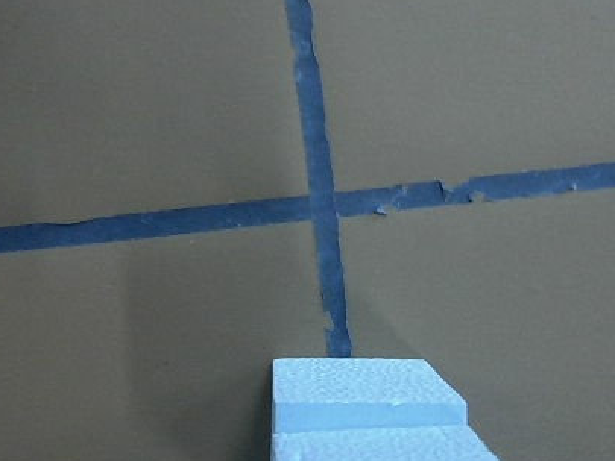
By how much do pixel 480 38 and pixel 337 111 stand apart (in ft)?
0.218

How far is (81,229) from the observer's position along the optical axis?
0.912 feet

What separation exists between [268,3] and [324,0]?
0.077 ft

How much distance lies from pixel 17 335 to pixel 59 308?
0.75 inches

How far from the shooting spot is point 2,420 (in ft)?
0.916

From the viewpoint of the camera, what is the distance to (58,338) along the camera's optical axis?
279 millimetres

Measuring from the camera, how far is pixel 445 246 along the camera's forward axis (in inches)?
11.30

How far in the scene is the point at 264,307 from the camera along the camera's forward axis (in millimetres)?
280

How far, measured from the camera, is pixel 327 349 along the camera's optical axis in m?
0.284

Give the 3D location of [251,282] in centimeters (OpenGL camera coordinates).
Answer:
(-2.2, -2.0, -28.0)

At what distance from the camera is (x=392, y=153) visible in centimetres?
28.4

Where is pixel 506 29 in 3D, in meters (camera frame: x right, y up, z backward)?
(0.082, 0.083, -0.285)

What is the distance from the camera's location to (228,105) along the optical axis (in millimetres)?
276

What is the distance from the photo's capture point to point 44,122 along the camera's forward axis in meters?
0.276

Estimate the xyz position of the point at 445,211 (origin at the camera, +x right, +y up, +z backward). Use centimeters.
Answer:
(5.6, 0.8, -28.6)

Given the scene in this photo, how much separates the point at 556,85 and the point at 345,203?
0.332 feet

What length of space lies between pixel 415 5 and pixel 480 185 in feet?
0.259

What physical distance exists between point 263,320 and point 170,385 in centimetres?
4.4
